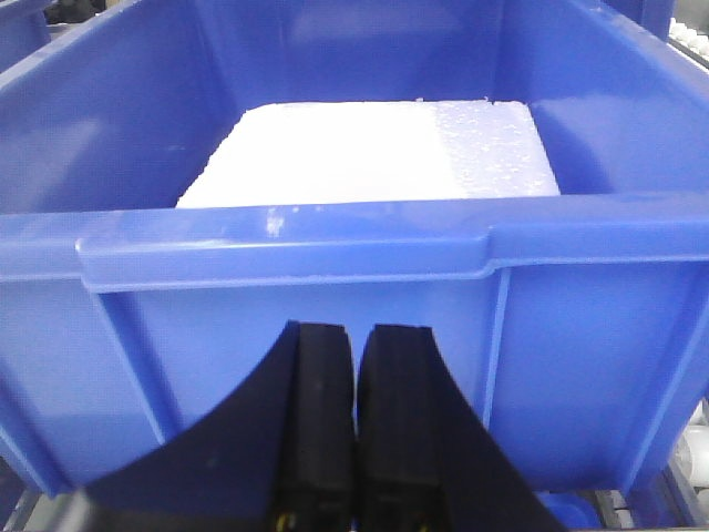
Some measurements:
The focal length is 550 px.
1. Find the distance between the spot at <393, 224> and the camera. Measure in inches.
6.4 in
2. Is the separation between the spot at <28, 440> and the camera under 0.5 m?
yes
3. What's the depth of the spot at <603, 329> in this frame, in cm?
20.5 cm
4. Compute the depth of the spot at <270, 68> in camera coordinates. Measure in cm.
60.7 cm
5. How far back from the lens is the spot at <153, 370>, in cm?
21.9 cm
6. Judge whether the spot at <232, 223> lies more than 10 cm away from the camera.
yes
